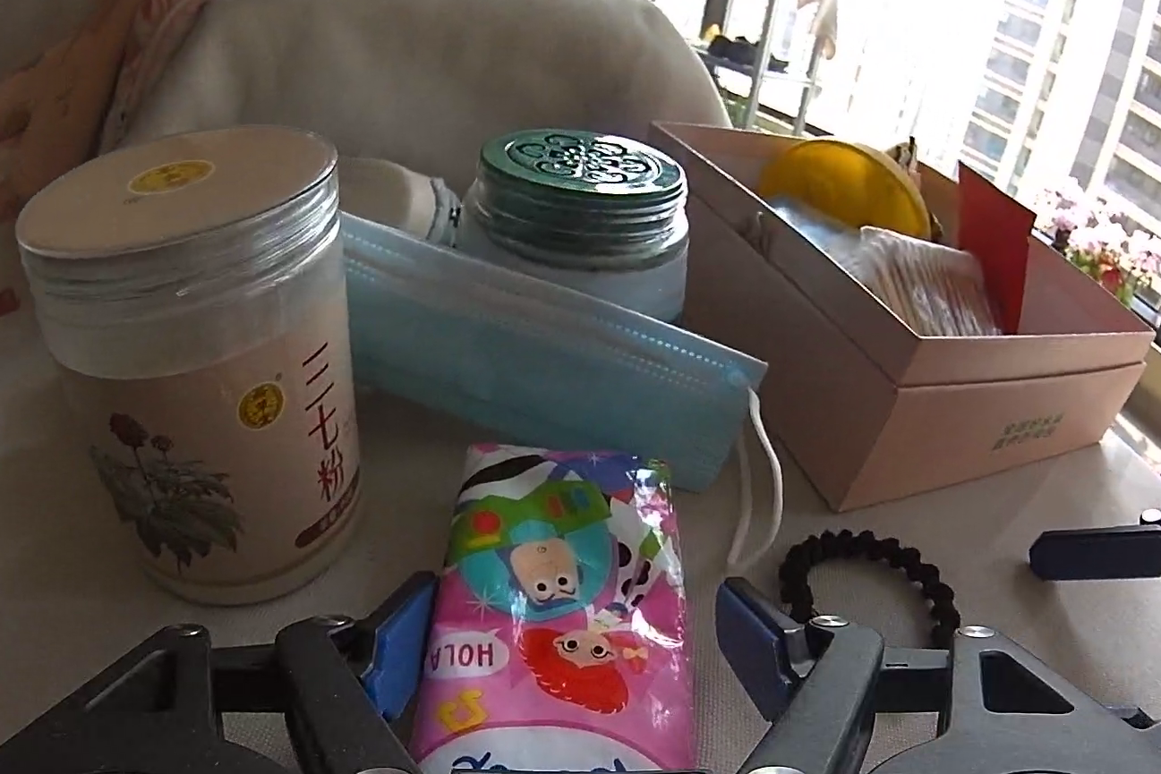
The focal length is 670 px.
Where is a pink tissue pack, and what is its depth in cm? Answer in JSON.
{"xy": [559, 663], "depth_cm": 11.7}
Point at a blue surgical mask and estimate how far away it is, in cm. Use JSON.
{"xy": [533, 360], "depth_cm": 18.4}
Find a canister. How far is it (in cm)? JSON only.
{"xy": [181, 263], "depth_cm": 9.9}
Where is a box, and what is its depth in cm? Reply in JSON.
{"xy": [882, 412], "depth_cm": 18.3}
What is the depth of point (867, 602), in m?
0.18
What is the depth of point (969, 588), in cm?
18.9
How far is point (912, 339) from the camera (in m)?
0.17
